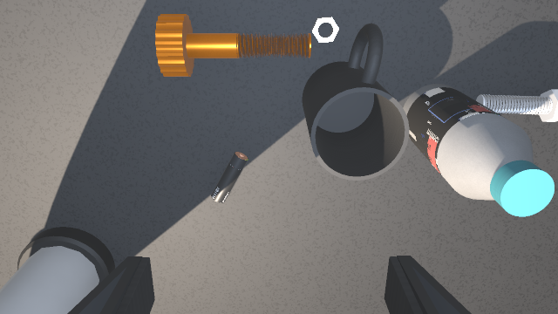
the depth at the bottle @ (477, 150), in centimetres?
around 26.7 centimetres
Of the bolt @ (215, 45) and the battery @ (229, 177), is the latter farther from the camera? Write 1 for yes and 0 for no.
1
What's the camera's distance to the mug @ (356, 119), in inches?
around 15.0 inches
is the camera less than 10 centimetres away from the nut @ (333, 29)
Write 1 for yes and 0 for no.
0
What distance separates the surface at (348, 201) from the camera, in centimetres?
around 41.8 centimetres
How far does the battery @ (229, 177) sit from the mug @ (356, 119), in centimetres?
around 12.6 centimetres
